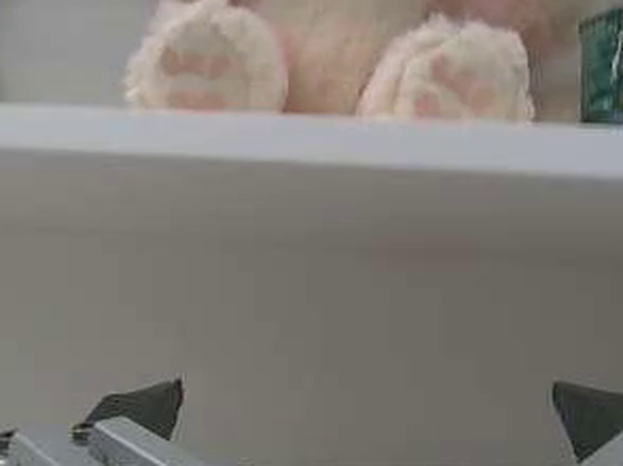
1. Depth reading at the spot at pixel (x=149, y=187)?
A: 15 inches B: 10 inches
A
2. How far is the spot at pixel (x=562, y=204) located from the spot at pixel (x=458, y=229)?
A: 16 inches B: 3 inches C: 7 inches D: 2 inches
B
3. the camera and the spot at pixel (x=458, y=229) less than 40 inches apart?
A: Yes B: No
A
4. Is the distance from the camera to the spot at pixel (x=607, y=236) greater than the distance to the spot at pixel (x=562, y=204)?
A: No B: Yes
B
5. Find the real distance, not the image one, between the spot at pixel (x=583, y=132) and the spot at pixel (x=268, y=212).
A: 12 inches B: 7 inches C: 4 inches
B
6. Not the pixel distance, the real one: how far is the spot at pixel (x=342, y=87) from the spot at pixel (x=607, y=236)?
A: 3 inches B: 6 inches
B
7. How far into the scene is the spot at pixel (x=342, y=87), counting from the camera?
A: 26 inches B: 16 inches
B
8. Compare the spot at pixel (x=268, y=212) with the spot at pixel (x=583, y=132): which one is closer to the camera?
A: the spot at pixel (x=268, y=212) B: the spot at pixel (x=583, y=132)
B
